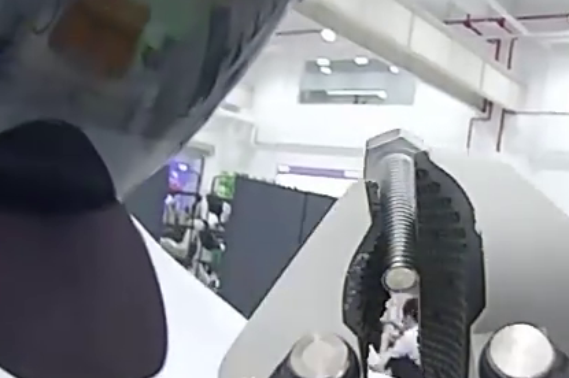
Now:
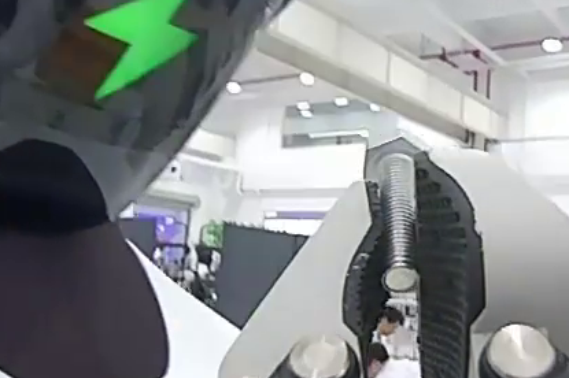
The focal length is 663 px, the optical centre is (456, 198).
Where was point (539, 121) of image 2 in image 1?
[559, 95]
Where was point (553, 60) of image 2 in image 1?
out of view
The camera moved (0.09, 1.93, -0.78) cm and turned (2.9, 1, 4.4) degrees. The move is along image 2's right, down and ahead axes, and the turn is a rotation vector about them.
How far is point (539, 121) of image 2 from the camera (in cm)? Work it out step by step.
Match in image 1: (559, 95)
Lens distortion: small
Corrected for the turn = (559, 95) rotated by (-2.9, -1, -4.4) degrees = (540, 122)
Parallax in x = 540 - 539 = 1 px, too small to triangulate
Depth by eye: about 784.0 cm
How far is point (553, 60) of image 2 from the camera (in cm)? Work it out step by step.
Match in image 1: out of view, so can't triangulate
Depth by eye: about 773.6 cm
